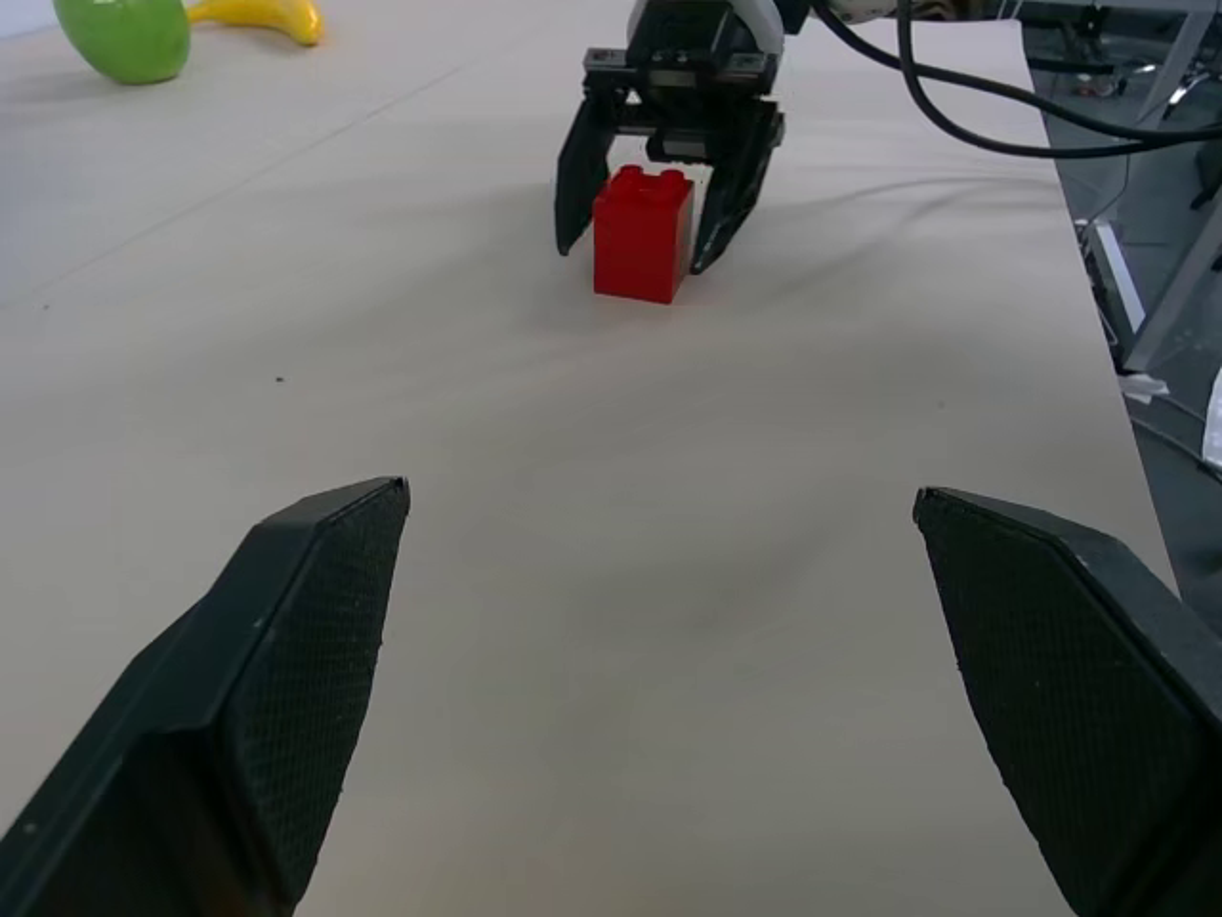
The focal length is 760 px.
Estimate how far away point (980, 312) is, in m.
0.29
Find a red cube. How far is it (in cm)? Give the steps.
Position in the image: (642, 211)
Endpoints: (636, 299), (646, 175)
Apparent span = √((646 − 636)² + (299 − 175)²) = 124 px
Actual span ≈ 4.8 cm
Distance = focal length × actual span ÷ apparent span = 760 × 4.8 ÷ 124 = 29.4 cm
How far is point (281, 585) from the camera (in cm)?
6.7
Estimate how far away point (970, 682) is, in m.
0.09
